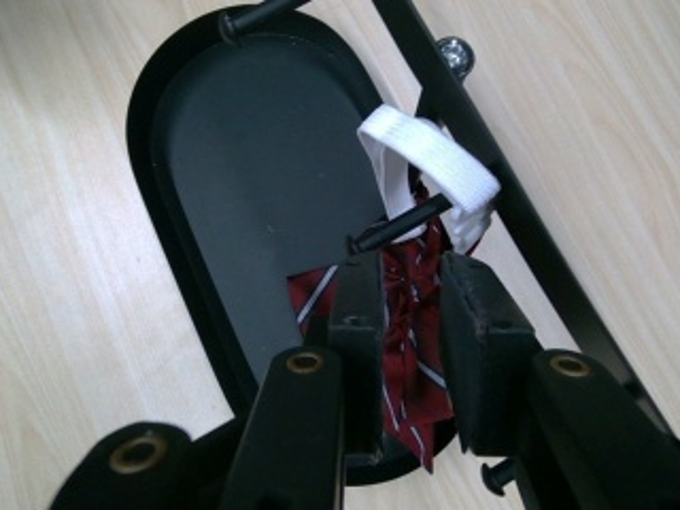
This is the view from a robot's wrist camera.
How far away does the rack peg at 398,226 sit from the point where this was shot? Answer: around 9.6cm
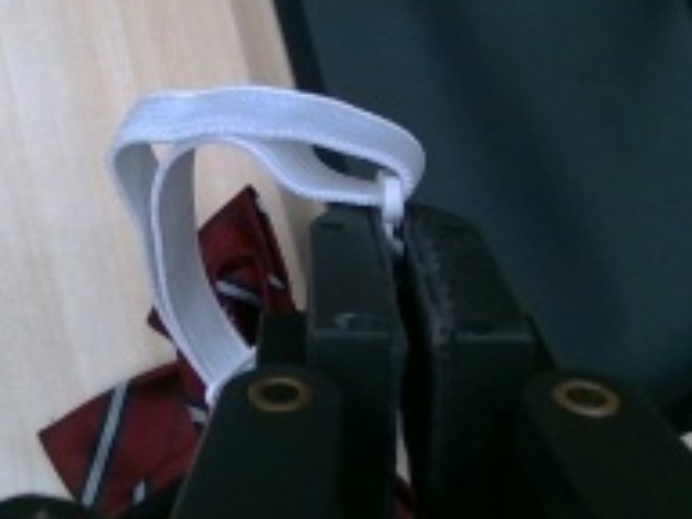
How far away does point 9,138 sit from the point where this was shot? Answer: around 25.8cm
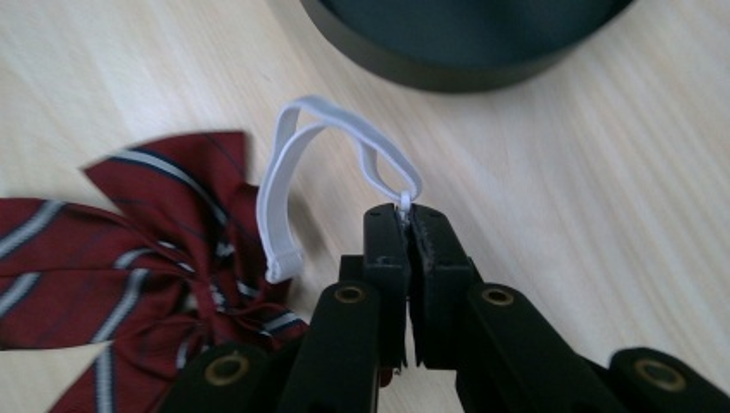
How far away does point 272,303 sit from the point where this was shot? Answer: around 15.2cm
